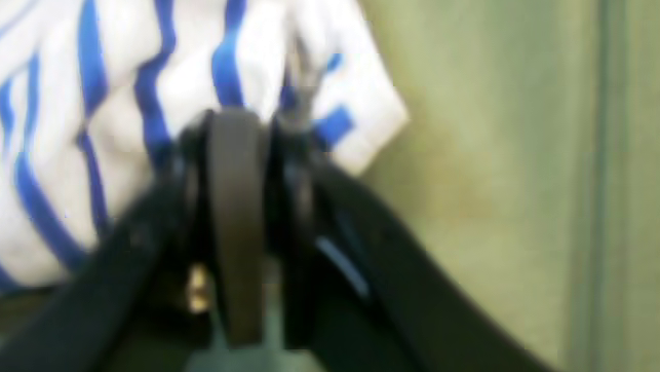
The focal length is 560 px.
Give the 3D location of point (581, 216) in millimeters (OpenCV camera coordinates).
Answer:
(56, 7, 136)

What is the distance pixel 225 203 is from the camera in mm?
96

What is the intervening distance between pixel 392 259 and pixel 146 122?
7.3 cm

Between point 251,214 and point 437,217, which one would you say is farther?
point 437,217

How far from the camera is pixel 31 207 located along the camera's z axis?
0.119m

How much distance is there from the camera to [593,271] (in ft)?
0.436

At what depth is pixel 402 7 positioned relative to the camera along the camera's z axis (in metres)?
0.148

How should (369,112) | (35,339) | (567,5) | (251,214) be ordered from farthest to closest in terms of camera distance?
(567,5), (369,112), (251,214), (35,339)

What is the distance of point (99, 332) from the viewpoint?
6.4cm

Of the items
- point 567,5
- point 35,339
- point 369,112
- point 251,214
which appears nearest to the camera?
point 35,339

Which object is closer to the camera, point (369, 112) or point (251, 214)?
point (251, 214)

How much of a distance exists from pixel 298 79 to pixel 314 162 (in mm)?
31

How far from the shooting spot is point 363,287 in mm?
77

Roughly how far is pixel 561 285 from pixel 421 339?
0.257ft

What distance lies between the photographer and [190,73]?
12.5cm

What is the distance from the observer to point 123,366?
2.57 inches

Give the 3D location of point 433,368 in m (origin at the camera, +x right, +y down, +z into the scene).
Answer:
(0.011, 0.019, 0.062)

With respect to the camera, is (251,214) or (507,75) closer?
(251,214)

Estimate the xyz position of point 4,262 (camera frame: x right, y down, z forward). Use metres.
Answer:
(-0.074, 0.017, 0.119)

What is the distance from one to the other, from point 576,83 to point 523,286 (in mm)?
50

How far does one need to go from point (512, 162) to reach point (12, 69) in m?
0.125

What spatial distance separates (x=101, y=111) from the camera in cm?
12.5

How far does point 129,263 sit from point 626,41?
0.418 feet
